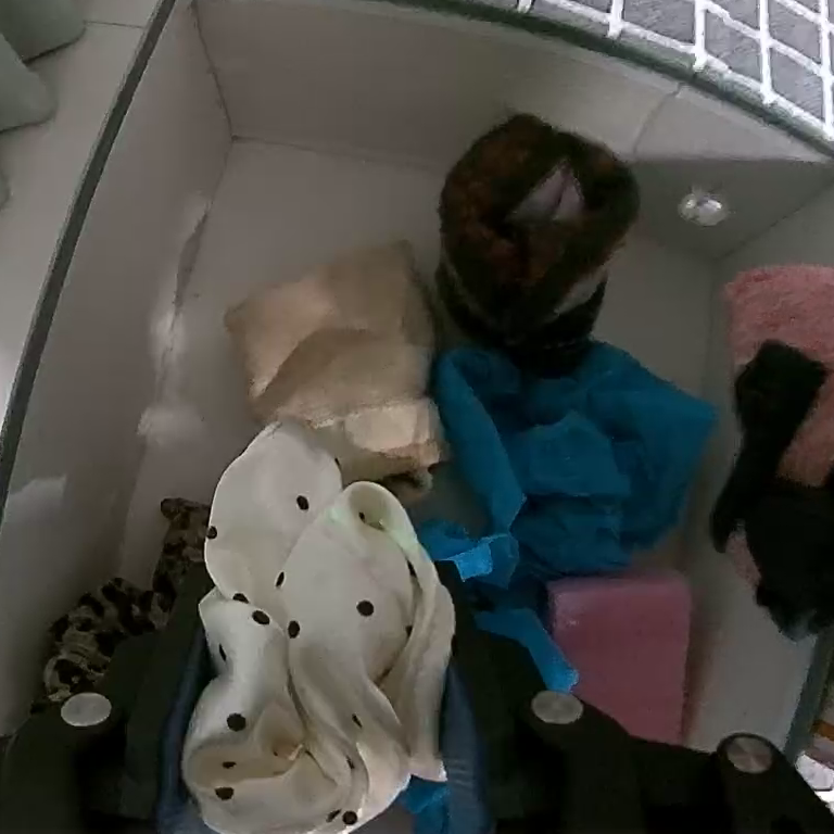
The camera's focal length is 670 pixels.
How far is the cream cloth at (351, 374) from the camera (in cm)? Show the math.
Real size ≈ 5.6 cm
Endpoints: (250, 406), (433, 350)
Size in the image = √((433 - 250)² + (406 - 350)²) = 191 px
Distance from the camera = focal length × real size / size in the image = 670 × 5.6 / 191 = 19.6 cm
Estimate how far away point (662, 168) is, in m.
0.182
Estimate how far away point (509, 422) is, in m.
0.191
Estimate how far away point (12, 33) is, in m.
0.731
